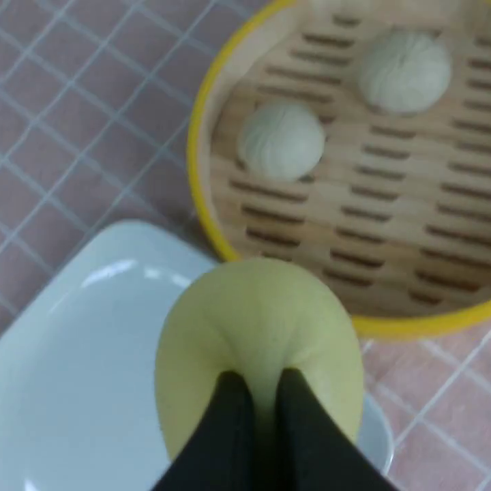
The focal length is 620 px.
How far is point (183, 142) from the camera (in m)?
0.43
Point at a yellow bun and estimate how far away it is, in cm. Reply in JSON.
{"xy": [258, 321], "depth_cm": 11.8}
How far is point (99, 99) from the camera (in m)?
0.46
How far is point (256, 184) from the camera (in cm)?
38.5
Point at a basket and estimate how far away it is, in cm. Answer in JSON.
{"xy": [434, 220], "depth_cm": 35.6}
